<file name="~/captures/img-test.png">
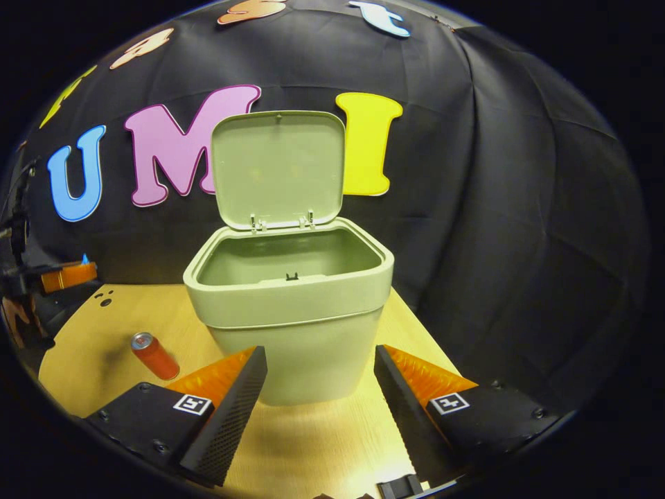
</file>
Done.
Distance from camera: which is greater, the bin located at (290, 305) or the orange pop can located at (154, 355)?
The orange pop can lies farther out.
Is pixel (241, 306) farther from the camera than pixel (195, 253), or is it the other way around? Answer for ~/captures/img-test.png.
Pixel (195, 253) is farther.
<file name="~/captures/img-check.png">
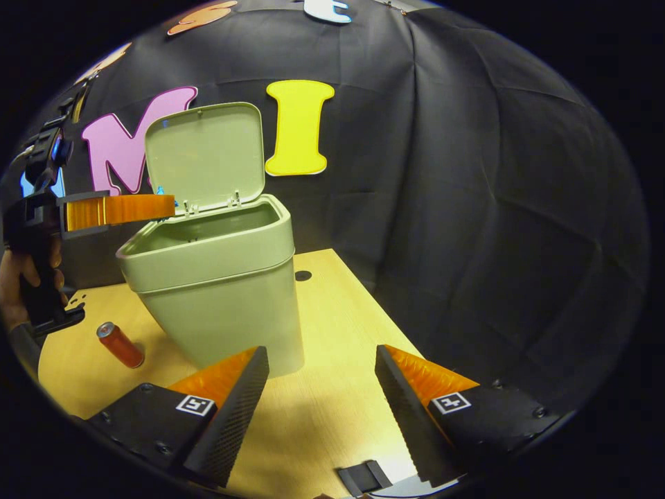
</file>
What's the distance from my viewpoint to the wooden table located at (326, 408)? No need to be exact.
28 cm.
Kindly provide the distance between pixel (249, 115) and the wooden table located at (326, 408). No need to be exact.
I get 55 cm.
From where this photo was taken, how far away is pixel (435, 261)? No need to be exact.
Estimated at 63 cm.
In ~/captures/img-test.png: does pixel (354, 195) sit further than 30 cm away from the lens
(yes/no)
Yes.
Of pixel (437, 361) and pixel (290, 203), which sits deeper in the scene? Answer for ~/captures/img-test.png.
Pixel (437, 361) is further.
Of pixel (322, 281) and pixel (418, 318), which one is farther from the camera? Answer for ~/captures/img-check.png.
Pixel (418, 318) is deeper.
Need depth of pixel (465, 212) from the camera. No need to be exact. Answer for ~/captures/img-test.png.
Depth: 57 cm.
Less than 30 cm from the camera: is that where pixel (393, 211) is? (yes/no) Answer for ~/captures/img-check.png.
No.
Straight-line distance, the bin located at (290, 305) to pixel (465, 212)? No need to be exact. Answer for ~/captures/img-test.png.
Looks like 62 cm.
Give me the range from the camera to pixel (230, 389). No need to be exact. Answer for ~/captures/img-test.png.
Its depth is about 8 cm.
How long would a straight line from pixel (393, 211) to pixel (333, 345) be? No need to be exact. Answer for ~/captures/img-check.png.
roughly 50 cm
